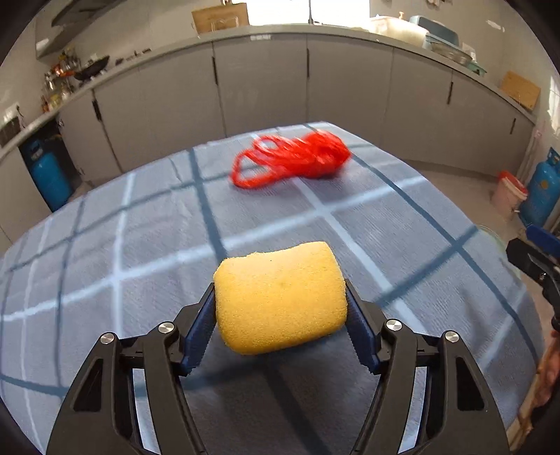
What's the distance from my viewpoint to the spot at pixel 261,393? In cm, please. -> Approx. 10.4 cm.
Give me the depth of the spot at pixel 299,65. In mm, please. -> Approx. 776 mm.
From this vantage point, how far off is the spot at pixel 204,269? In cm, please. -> Approx. 16.8 cm.
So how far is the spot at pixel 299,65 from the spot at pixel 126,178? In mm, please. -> Approx. 900 mm.
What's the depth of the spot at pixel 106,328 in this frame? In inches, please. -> Approx. 4.9 in.
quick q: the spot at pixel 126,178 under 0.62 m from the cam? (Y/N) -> Y.
